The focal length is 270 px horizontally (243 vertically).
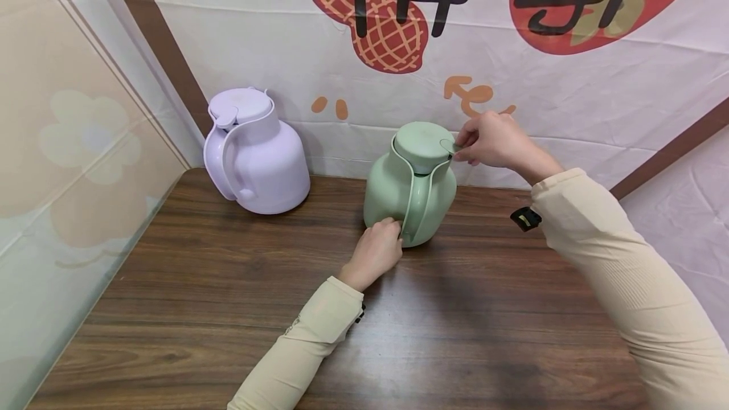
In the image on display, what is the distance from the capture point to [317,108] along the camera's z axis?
20.40 inches

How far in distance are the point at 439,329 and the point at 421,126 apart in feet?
1.239

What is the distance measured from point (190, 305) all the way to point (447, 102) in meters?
0.601

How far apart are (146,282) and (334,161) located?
43.5 centimetres

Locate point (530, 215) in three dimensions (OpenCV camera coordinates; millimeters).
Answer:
(161, 14, 288)

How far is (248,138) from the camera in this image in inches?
16.92

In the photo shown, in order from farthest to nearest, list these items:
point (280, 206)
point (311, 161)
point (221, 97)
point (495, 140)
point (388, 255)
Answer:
1. point (311, 161)
2. point (280, 206)
3. point (221, 97)
4. point (388, 255)
5. point (495, 140)

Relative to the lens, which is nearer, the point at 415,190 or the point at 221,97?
the point at 415,190

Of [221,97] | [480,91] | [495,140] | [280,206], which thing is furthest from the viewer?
[280,206]

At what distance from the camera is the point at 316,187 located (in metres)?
0.654

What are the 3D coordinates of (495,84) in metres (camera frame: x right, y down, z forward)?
(0.204, -0.232, 0.475)

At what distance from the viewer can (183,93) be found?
0.495 m

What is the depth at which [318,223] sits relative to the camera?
0.590 meters

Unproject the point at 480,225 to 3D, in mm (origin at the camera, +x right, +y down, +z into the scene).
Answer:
(238, 55, 632)

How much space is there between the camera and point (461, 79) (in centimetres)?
47.3

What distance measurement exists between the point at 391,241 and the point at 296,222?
29.3cm

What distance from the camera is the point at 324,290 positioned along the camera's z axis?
327mm

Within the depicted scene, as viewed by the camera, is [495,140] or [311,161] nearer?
[495,140]

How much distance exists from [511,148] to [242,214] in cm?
53.2

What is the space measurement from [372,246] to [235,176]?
0.276m

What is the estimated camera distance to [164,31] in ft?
1.322

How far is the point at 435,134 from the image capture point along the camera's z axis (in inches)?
15.33

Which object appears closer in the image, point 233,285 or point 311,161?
point 233,285
